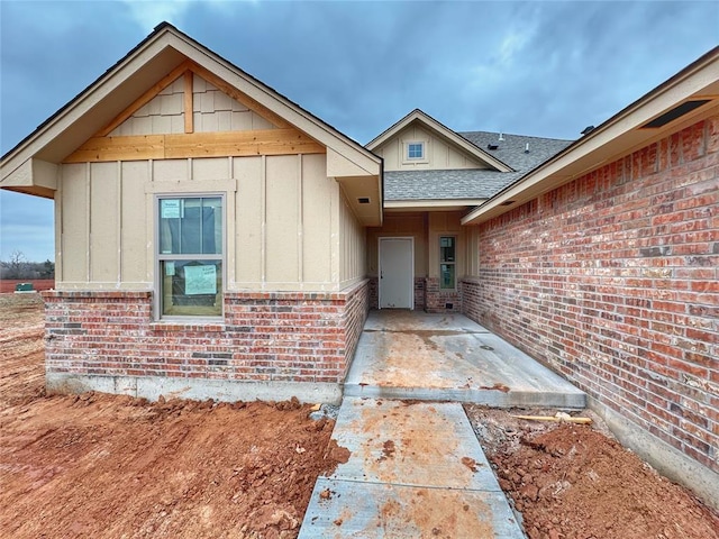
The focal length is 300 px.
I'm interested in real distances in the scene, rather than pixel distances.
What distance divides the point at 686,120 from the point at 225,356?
4.86m

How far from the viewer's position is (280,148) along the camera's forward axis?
11.8 ft

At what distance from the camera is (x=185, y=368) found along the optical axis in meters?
3.73

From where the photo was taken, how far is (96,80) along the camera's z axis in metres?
3.42

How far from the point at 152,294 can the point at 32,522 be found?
2.23 meters

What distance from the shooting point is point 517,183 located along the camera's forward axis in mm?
4402

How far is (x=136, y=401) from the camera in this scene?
370 centimetres

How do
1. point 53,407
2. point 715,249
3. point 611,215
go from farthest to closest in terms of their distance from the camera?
point 53,407 > point 611,215 > point 715,249

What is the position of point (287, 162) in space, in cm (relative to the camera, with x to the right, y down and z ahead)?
(-87, -129, 363)

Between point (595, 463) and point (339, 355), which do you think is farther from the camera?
point (339, 355)

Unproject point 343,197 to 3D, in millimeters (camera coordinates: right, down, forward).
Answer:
(-224, -996, 4133)

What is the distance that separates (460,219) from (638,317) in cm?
605

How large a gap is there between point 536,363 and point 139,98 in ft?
20.6

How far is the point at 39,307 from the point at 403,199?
14.5 m

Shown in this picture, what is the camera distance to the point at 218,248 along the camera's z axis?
3713mm

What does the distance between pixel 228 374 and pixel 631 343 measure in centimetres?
424

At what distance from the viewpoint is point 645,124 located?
231cm

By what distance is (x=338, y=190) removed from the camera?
362 centimetres

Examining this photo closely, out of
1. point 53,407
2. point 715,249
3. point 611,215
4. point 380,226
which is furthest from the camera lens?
point 380,226

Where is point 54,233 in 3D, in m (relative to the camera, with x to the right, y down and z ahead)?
(-3.85, -0.46, 3.79)

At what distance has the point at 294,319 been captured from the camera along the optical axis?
3600 mm

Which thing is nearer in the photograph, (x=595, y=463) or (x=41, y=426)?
(x=595, y=463)

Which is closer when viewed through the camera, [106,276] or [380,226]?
[106,276]
